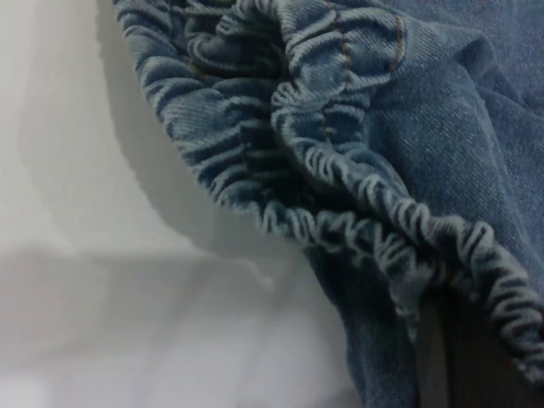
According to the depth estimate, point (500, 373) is 89 millimeters from the camera.
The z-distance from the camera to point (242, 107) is 148 millimeters.
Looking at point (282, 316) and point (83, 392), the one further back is point (282, 316).
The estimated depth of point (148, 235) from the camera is 154 millimeters.
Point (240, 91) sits 150 millimeters from the camera.
